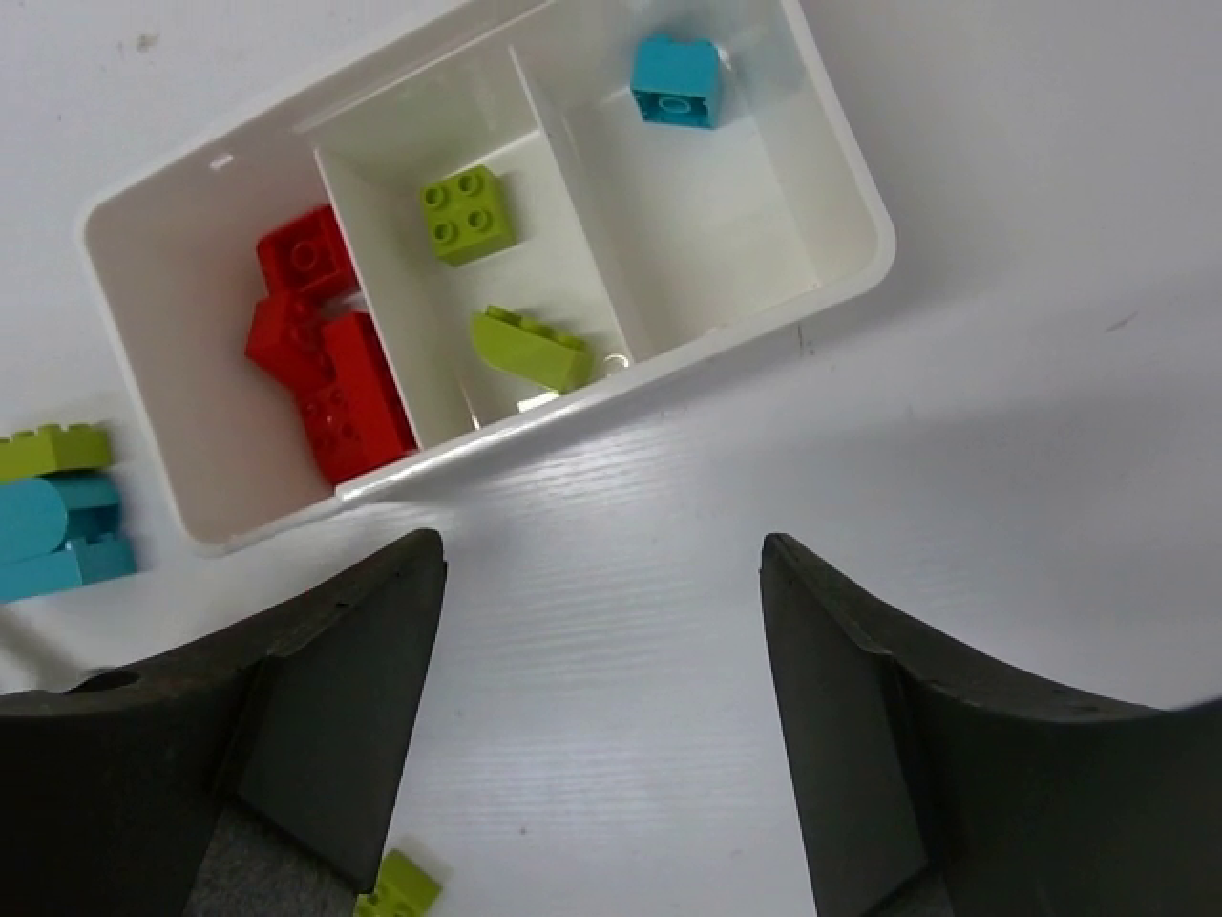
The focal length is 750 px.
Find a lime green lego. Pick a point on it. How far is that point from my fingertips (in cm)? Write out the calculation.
Where the fingertips would meet: at (598, 549), depth ≈ 14.9 cm
Lime green lego: at (46, 455), depth ≈ 35.7 cm
Ahead = object depth − fingertip depth = 35.7 − 14.9 = 20.8 cm
Right of the fingertips ≈ -27.5 cm
Down from the fingertips ≈ -1.8 cm
Distance = √(ahead² + right² + down²) = √(20.8² + (-27.5)² + (-1.8)²) = 34.5 cm
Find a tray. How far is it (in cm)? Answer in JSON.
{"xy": [858, 230], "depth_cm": 23.7}
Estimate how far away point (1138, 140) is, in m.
0.288
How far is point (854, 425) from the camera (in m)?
0.313
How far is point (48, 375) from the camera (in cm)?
39.3
